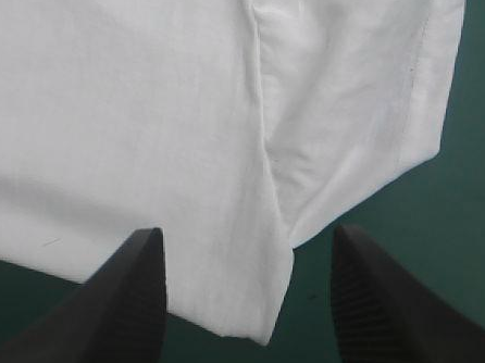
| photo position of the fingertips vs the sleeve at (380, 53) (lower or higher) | lower |
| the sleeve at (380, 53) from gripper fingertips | 7.1 inches |
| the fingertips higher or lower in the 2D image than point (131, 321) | higher |
